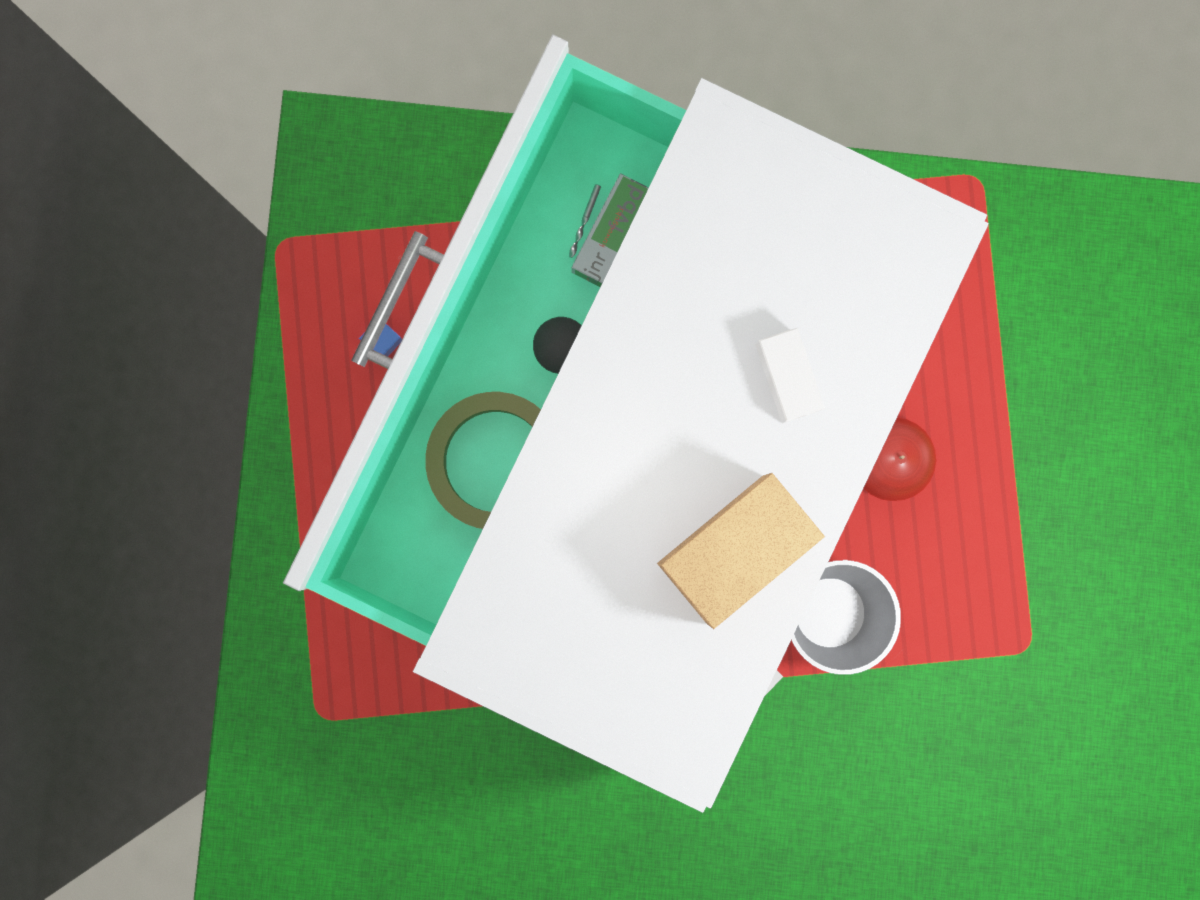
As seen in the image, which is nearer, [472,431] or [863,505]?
[472,431]

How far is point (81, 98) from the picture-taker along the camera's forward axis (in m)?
1.489

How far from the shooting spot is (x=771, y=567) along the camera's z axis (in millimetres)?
1101

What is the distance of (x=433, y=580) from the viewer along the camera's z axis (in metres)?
1.288

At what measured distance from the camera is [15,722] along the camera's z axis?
1.480 m

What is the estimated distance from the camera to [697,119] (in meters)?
1.176

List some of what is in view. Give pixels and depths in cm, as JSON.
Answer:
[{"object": "cup", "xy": [848, 619], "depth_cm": 142.9}, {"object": "box", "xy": [741, 550], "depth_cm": 110.1}]

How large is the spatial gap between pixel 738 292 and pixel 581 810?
49.4 centimetres

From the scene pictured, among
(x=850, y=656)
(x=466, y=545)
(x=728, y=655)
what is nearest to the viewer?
(x=728, y=655)

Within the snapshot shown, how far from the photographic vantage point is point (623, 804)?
1425mm

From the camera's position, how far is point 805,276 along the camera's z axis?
1171 mm

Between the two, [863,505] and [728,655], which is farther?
[863,505]

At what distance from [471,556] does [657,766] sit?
0.623 feet

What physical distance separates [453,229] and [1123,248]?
57.0cm

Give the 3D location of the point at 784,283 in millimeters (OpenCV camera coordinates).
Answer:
(127, -114, 1171)

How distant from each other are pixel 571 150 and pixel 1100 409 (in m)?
0.506

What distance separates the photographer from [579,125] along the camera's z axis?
130.5 centimetres

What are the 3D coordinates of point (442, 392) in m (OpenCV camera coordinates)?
(-0.120, -0.044, 1.295)
